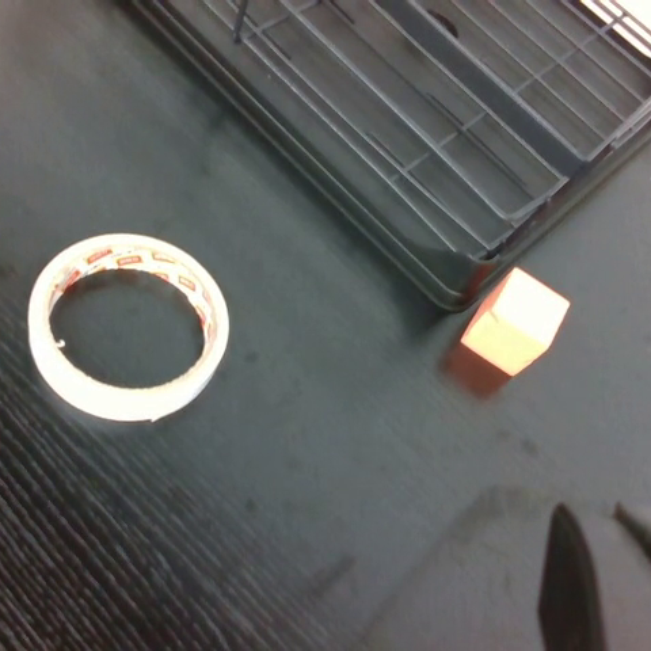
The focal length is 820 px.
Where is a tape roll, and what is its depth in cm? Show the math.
Position in the image: (125, 251)
Edge pixels: (29, 327), (228, 327)
Size in the image = 228 - 29 = 199 px
Real size ≈ 9.4 cm
Distance from the camera = focal length × real size / size in the image = 820 × 9.4 / 199 = 38.7 cm
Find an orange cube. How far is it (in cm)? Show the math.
Position in the image: (514, 326)
Edge pixels: (490, 363), (543, 284)
Size in the image = √((543 - 490)² + (363 - 284)²) = 95 px
Real size ≈ 5.2 cm
Distance from the camera = focal length × real size / size in the image = 820 × 5.2 / 95 = 44.9 cm
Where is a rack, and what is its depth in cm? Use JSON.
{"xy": [453, 122], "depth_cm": 53.6}
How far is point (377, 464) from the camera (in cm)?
41.8
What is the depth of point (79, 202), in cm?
43.4
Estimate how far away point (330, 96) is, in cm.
51.0
